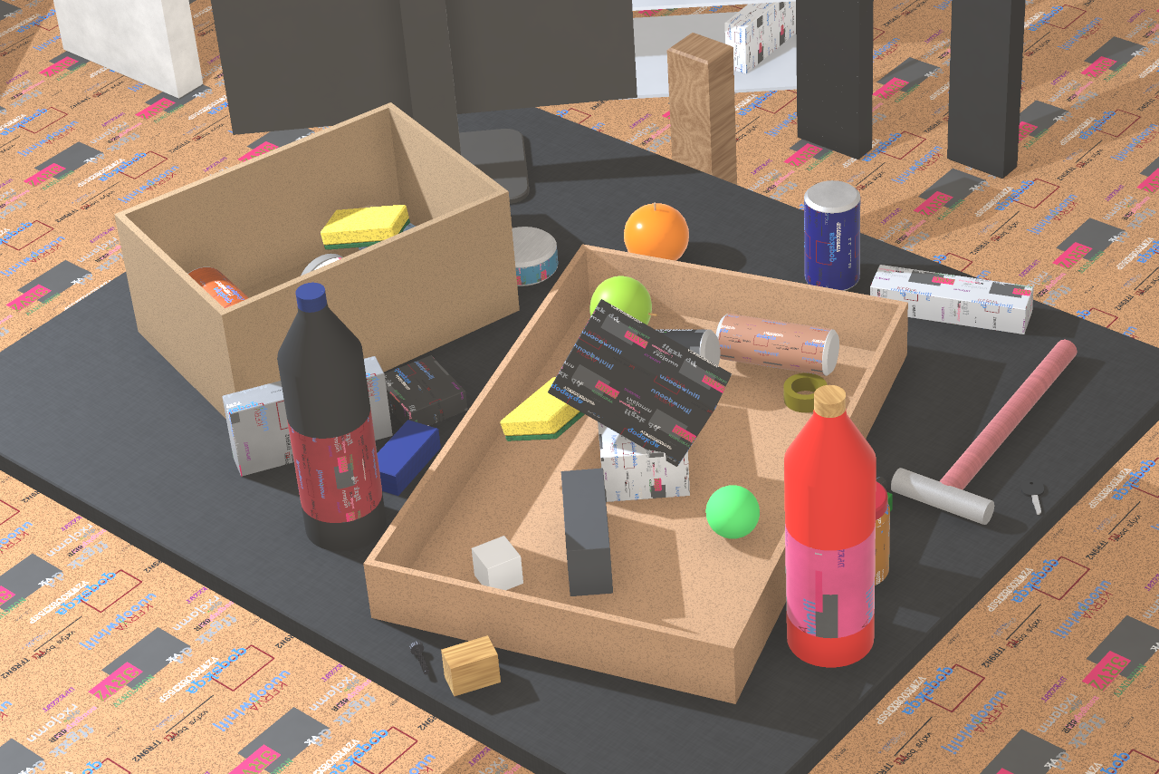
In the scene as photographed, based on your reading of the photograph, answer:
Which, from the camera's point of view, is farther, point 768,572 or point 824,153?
point 824,153

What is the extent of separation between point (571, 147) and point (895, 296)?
559 millimetres

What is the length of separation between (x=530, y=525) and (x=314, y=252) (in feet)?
1.95

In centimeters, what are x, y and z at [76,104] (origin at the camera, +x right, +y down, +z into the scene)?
(-96.6, -54.2, 496.8)

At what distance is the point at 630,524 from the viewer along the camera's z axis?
2.77 meters

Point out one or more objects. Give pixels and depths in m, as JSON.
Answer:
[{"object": "key", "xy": [1033, 492], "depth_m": 2.776}]

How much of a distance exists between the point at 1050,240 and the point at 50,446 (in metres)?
2.05

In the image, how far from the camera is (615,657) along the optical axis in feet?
8.47

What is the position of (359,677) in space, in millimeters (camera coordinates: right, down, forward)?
(-311, 411, 3662)

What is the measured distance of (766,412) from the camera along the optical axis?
2.91 metres

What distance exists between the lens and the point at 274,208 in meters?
3.14

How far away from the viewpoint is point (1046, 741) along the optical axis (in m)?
3.48

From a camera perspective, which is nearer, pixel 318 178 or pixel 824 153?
pixel 318 178

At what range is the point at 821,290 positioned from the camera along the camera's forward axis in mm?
2970

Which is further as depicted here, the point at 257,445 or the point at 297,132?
the point at 297,132

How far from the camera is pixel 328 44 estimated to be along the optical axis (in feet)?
10.56

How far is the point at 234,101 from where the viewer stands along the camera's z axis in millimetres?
3258

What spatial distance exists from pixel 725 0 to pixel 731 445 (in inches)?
79.80
